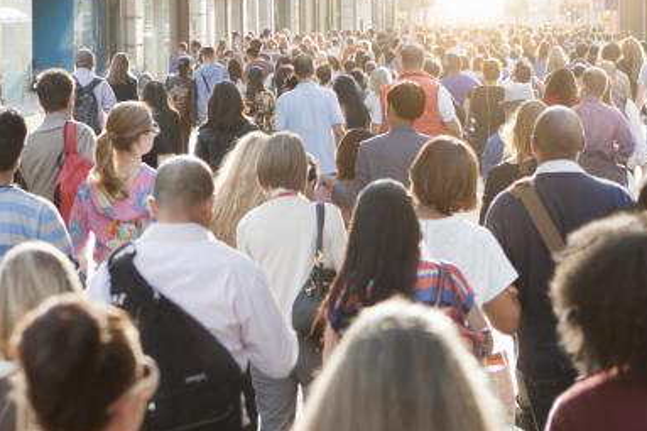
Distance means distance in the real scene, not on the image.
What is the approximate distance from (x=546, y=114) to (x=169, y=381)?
3.54 metres

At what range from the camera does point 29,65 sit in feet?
158

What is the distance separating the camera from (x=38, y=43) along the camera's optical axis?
50241 mm

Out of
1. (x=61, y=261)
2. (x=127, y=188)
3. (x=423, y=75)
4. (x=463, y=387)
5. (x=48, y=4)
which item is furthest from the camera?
(x=48, y=4)

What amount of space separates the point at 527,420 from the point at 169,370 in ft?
15.3

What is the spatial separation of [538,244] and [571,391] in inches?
215

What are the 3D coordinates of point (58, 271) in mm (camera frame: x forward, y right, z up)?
(8010, -706, -148)

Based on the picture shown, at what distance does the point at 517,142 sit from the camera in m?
16.0

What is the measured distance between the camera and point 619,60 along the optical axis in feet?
112

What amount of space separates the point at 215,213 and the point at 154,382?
776 cm

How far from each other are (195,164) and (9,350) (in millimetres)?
2603

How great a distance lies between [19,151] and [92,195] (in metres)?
3.04

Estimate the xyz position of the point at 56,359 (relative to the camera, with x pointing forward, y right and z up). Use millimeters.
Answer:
(5701, -506, -272)

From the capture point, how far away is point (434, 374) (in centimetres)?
548

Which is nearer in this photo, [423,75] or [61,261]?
[61,261]

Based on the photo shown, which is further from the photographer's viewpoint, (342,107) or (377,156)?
(342,107)

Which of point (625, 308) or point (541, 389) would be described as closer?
point (625, 308)

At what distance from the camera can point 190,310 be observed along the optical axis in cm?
964

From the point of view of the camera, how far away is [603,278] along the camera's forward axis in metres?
6.36

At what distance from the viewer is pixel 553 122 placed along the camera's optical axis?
12.5 meters

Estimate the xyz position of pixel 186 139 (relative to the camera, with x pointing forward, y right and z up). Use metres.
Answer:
(30.81, -1.40, 0.78)

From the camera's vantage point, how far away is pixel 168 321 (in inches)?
376

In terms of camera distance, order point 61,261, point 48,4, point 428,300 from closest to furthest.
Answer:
point 61,261
point 428,300
point 48,4
